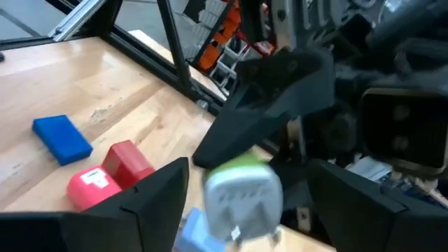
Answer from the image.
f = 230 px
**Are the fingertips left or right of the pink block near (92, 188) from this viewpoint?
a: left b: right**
b

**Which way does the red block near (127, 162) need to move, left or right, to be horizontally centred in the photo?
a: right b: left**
a

